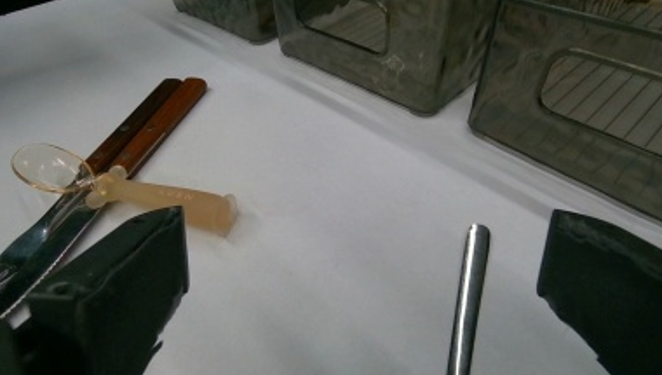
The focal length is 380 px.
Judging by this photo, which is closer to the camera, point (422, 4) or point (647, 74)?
point (647, 74)

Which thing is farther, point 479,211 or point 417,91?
point 417,91

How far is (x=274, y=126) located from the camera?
24.4 cm

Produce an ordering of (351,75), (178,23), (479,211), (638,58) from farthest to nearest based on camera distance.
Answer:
(178,23)
(351,75)
(479,211)
(638,58)

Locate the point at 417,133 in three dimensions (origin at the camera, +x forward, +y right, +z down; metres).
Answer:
(0.227, 0.051, -0.032)

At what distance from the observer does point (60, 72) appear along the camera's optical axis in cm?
32.6

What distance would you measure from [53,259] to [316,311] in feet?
0.42

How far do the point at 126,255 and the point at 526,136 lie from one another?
19.4 centimetres

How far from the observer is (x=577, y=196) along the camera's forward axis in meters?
0.18

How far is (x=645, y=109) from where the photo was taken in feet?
0.73

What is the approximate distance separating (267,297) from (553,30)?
0.544 ft

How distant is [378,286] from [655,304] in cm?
10.5

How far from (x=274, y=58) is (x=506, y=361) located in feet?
0.87

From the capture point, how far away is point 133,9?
41.9 cm

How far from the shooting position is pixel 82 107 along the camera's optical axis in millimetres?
283

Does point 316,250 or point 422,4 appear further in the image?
point 422,4

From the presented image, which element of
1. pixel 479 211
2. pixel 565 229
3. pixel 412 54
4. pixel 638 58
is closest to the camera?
pixel 565 229

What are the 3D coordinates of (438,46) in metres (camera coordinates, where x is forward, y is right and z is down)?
(0.206, 0.058, -0.076)

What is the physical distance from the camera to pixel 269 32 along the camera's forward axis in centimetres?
32.5

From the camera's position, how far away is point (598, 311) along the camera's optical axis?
7.3cm

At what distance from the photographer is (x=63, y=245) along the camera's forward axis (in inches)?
7.10

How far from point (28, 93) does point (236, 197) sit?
23.7 centimetres

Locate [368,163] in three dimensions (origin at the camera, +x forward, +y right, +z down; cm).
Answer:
(21.2, 2.1, -1.4)
